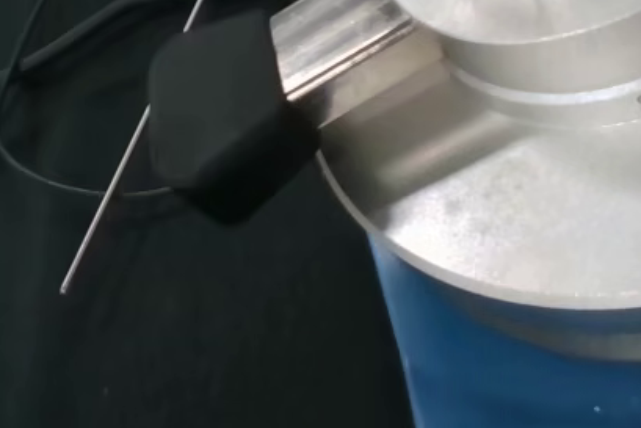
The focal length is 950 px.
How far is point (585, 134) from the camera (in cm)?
17.5
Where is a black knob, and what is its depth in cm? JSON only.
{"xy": [226, 127], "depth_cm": 18.8}
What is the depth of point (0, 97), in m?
0.442
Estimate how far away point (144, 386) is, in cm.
31.2
